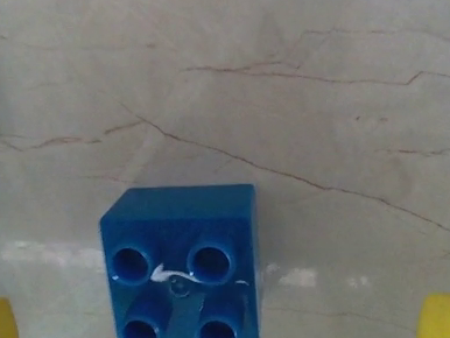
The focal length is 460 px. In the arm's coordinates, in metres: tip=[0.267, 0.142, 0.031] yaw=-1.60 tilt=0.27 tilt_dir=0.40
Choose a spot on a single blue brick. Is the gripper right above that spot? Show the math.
Single blue brick: pixel (181, 268)
Where the gripper would land: (215, 319)
Offset right in the image ~ -0.008 m
Offset up in the image ~ 0.010 m
Image right, in the arm's axes = (cos(yaw), sin(yaw)) = (cos(-1.60), sin(-1.60)) = (-0.029, -1.000)
Image up, in the arm's axes = (-sin(yaw), cos(yaw)) = (1.000, -0.029)
Move = offset right * image right + offset up * image up = -0.008 * (-0.029, -1.000) + 0.010 * (1.000, -0.029) = (0.010, 0.008) m
Target = tip + move = (0.267, 0.142) + (0.010, 0.008) = (0.277, 0.150) m
Length of the move = sqrt(0.010**2 + 0.008**2) = 0.013 m
Lined up (within 0.02 m)? 0.013 < 0.02, so yes
